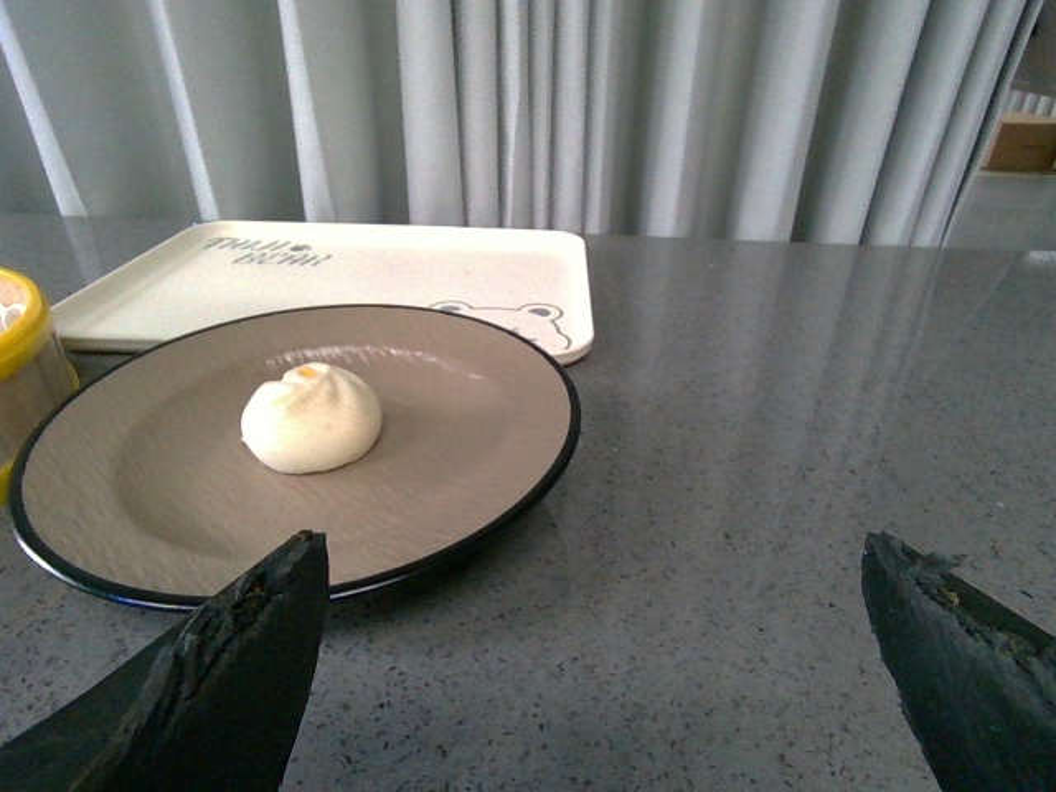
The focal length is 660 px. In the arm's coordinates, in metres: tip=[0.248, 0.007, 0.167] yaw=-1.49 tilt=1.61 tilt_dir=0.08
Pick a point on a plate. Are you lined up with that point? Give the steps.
Plate: pixel (144, 504)
Spot straight below the gripper: below the image
Offset right in the image ≈ -0.159 m
Offset up in the image ≈ 0.128 m
Image right, in the arm's axes = (cos(yaw), sin(yaw)) = (cos(-1.49), sin(-1.49)) = (0.081, -0.997)
Image up, in the arm's axes = (-sin(yaw), cos(yaw)) = (0.997, 0.081)
Move = offset right × image right + offset up × image up = -0.159 × (0.081, -0.997) + 0.128 × (0.997, 0.081) = (0.115, 0.169) m
New position = tip + move = (0.248, 0.007) + (0.115, 0.169) = (0.363, 0.176) m
Length of the move = √(0.115² + 0.169²) = 0.204 m
Lined up (within 0.02 m)? 0.204 ≥ 0.02, so no
